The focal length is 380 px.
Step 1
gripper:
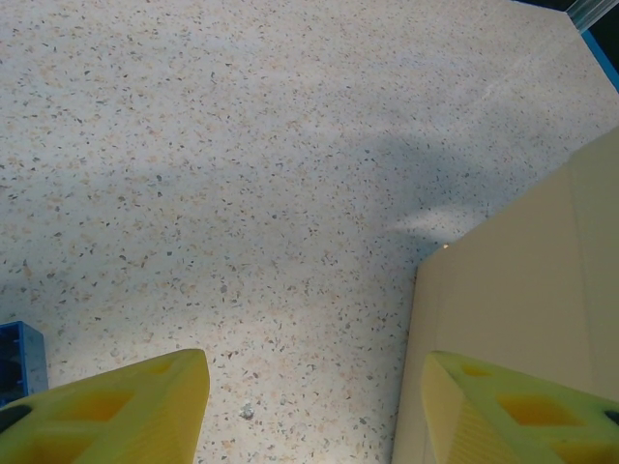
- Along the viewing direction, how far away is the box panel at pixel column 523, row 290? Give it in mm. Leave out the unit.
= 154
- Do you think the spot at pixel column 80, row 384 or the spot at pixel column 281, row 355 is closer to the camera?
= spot at pixel column 80, row 384
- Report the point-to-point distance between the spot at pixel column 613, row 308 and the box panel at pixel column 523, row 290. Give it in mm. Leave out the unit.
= 40
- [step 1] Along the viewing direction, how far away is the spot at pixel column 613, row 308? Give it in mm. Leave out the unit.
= 114
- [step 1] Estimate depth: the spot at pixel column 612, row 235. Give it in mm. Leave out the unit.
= 124
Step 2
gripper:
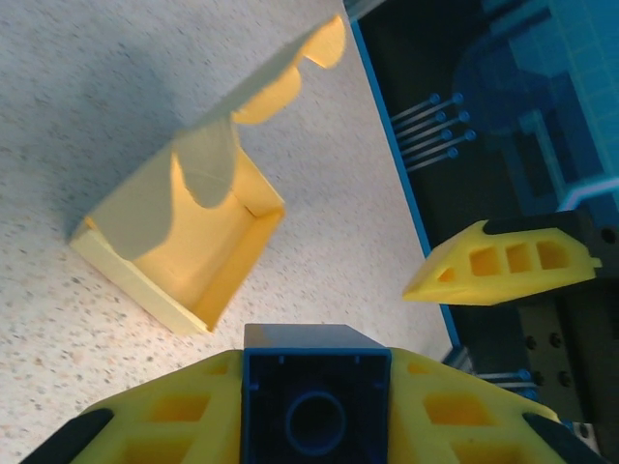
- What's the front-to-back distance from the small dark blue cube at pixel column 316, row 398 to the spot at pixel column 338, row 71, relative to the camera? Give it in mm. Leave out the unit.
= 556
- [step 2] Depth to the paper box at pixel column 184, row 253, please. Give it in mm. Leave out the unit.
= 312
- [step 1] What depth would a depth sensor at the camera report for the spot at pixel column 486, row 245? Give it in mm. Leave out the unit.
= 196
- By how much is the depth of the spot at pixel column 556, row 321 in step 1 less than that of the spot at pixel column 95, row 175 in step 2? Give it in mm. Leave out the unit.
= 143
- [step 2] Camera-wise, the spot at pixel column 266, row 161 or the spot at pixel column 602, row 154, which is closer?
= spot at pixel column 266, row 161
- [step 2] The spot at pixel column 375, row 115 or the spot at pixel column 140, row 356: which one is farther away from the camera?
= spot at pixel column 375, row 115
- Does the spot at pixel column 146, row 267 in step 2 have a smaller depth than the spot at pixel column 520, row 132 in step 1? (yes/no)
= Yes
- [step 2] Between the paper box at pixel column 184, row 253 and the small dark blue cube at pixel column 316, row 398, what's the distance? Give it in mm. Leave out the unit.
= 256
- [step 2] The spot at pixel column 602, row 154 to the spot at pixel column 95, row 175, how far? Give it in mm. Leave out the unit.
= 692
